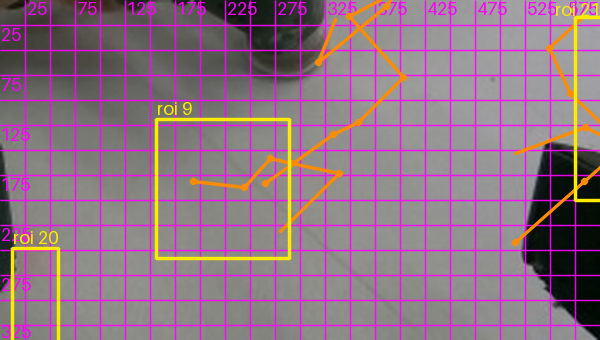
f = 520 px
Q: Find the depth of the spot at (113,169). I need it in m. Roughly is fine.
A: 0.23 metres
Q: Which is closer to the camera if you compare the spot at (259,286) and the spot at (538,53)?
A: the spot at (259,286)
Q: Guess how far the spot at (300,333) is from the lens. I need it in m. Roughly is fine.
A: 0.20 metres
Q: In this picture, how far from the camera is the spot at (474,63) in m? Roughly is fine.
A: 0.26 metres
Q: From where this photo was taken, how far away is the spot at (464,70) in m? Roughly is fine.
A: 0.26 metres
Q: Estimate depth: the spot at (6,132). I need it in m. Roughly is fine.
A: 0.24 metres
